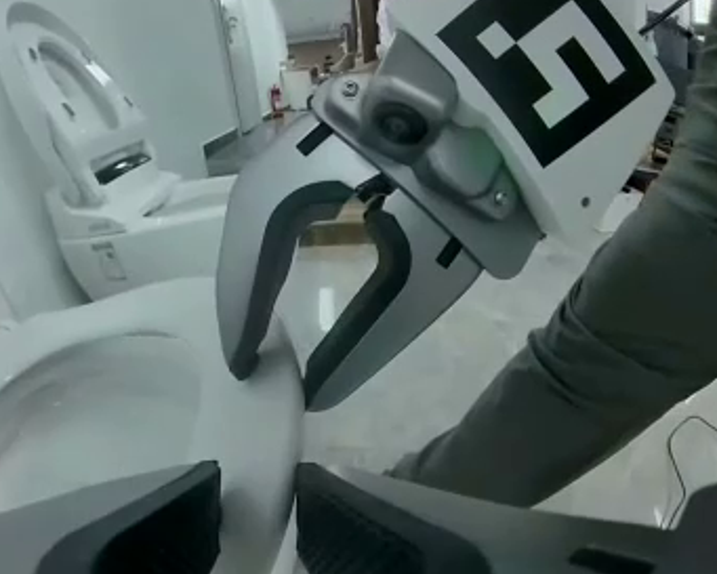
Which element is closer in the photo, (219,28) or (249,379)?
(249,379)

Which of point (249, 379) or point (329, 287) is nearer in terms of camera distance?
point (249, 379)

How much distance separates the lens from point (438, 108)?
10.9 cm

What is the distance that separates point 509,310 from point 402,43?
3.316 ft

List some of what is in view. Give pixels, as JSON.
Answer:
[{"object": "seat", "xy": [263, 461]}]

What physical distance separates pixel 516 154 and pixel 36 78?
839mm

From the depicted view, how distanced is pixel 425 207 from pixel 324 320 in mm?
819

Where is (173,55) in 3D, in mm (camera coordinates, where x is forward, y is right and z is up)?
(1270, -880, 1258)

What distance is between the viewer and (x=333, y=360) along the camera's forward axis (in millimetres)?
135

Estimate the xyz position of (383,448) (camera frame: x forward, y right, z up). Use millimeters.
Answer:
(629, 65, -333)

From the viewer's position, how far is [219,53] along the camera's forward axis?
1948 mm

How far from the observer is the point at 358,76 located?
11.5 centimetres

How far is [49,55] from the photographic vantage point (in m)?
0.45

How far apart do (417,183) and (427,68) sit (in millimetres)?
43

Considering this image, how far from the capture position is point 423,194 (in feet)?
0.42

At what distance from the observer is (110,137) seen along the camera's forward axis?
575mm

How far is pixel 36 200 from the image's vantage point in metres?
0.53
